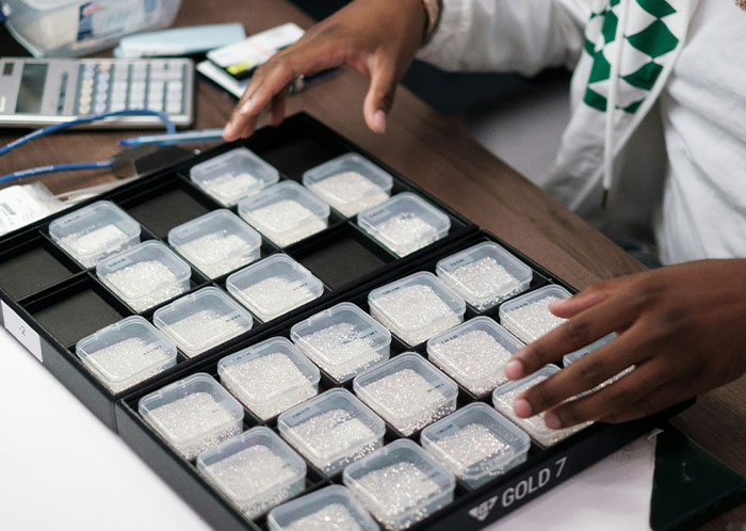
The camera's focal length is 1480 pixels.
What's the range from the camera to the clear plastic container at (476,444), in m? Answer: In this image, the depth of the clear plastic container at (476,444) is roughly 0.86 m.
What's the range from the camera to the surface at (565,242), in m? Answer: In this image, the depth of the surface at (565,242) is roughly 1.04 m.
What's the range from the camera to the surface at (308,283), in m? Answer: In this image, the depth of the surface at (308,283) is roughly 0.96 m.
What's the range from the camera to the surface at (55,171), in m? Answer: In this image, the depth of the surface at (55,171) is roughly 1.06 m.
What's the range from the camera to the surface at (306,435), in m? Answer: In this image, the depth of the surface at (306,435) is roughly 0.86 m.
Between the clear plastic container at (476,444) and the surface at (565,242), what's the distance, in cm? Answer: The segment joining the clear plastic container at (476,444) and the surface at (565,242) has a length of 22 cm.
